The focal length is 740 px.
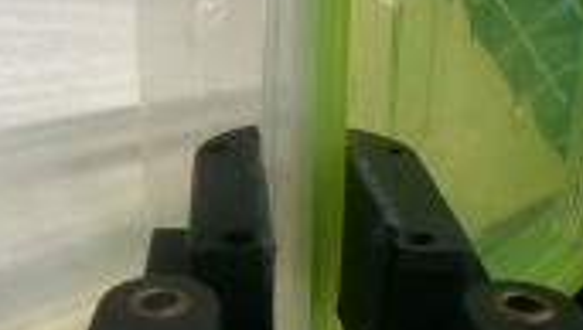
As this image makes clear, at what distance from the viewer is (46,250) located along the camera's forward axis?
35.5 centimetres

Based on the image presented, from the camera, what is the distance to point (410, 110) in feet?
0.658

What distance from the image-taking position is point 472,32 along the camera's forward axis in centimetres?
19.9

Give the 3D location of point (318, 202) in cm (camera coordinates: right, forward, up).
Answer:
(0.4, 10.4, -0.5)

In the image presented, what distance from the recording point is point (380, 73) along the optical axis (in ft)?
0.632

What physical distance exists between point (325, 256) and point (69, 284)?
27.7 cm

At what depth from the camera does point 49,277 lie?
13.69 inches

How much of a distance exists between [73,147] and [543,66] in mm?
268

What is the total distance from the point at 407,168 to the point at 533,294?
0.096ft

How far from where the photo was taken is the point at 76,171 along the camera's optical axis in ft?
1.293

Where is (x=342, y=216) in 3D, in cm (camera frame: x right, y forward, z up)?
(0.7, 10.5, -0.7)

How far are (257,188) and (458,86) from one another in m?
0.120

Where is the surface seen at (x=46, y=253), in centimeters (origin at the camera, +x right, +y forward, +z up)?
(-12.0, 35.4, -4.4)

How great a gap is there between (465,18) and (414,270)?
0.422 ft

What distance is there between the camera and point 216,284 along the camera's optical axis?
0.082 m

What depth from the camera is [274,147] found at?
106mm

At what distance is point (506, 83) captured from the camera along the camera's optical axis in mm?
211
